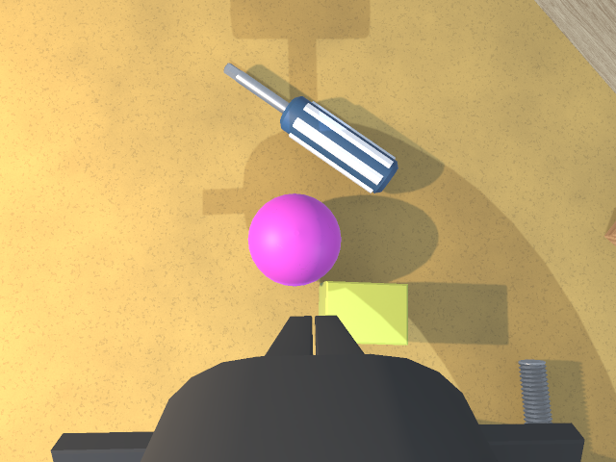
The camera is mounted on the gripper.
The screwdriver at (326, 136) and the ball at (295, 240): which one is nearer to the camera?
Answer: the ball
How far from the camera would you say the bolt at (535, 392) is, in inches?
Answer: 10.7 in
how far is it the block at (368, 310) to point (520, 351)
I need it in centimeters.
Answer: 12.0 cm
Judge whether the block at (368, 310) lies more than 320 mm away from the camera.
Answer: nope
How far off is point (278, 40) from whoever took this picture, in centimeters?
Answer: 31.3 cm
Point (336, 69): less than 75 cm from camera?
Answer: yep
